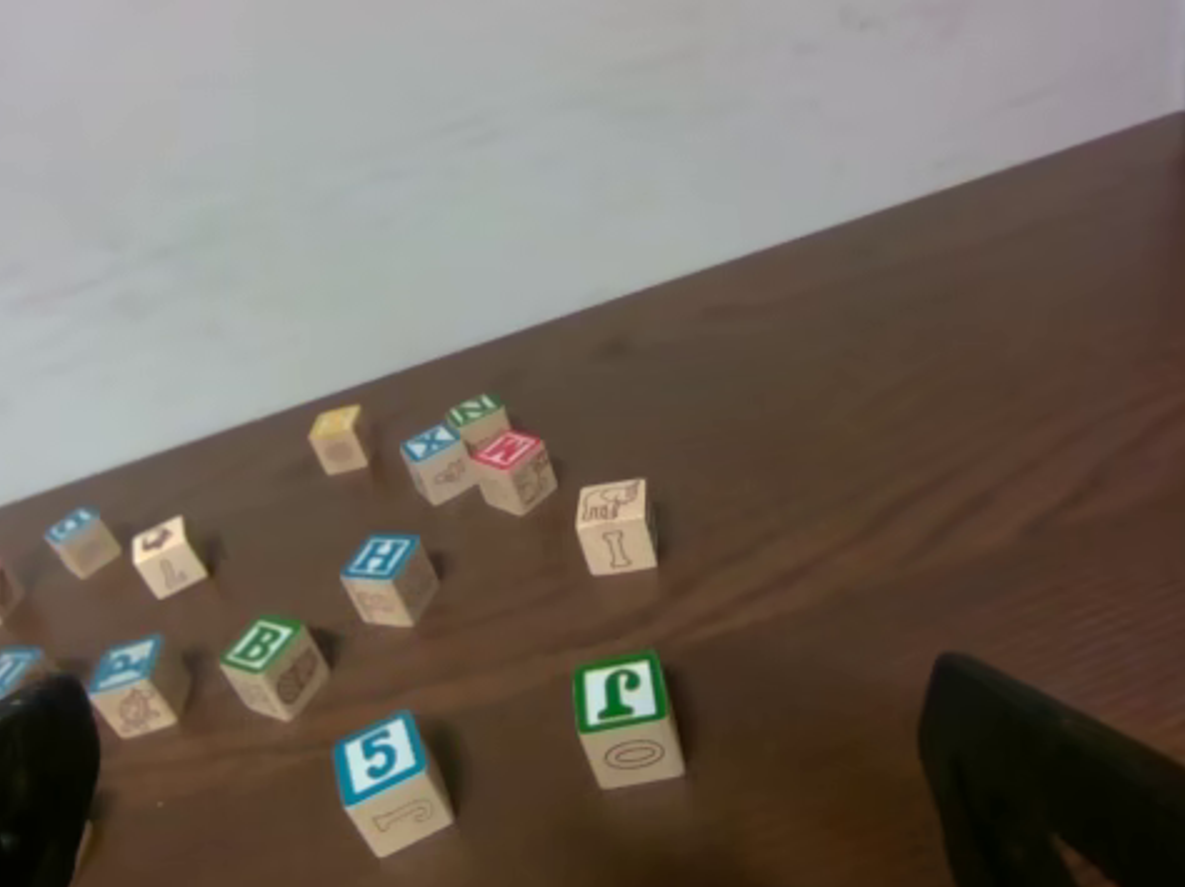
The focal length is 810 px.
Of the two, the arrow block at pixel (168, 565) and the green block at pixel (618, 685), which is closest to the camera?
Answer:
the green block
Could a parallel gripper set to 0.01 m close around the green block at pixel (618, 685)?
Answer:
no
